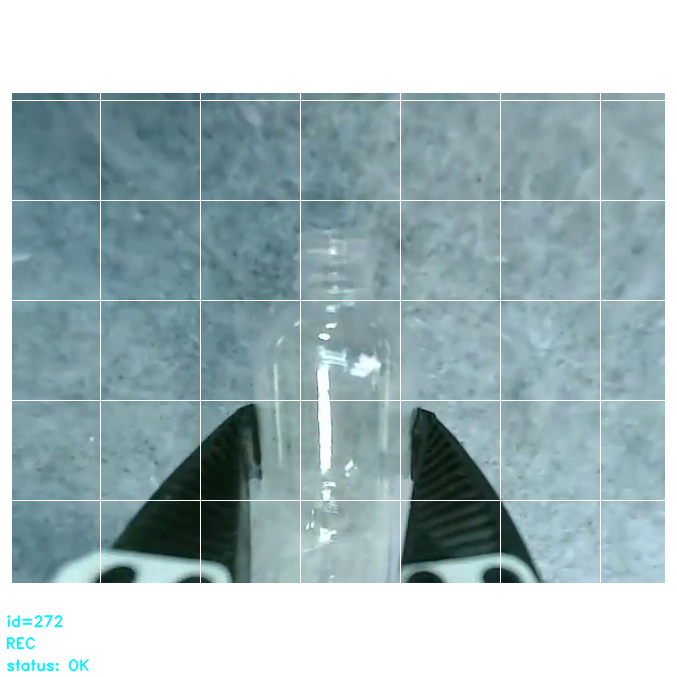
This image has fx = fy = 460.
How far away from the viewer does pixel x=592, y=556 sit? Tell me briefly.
Looks like 164 millimetres.

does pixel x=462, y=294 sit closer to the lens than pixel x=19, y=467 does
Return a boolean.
True

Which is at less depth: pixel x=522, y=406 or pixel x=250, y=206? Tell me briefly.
Pixel x=250, y=206 is closer.

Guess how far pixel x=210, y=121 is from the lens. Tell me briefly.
Approximately 112 millimetres.

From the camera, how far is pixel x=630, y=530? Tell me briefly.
Around 159 millimetres.

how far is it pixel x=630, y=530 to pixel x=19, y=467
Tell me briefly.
Roughly 206 millimetres.

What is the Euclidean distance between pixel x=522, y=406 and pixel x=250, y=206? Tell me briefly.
approx 98 millimetres

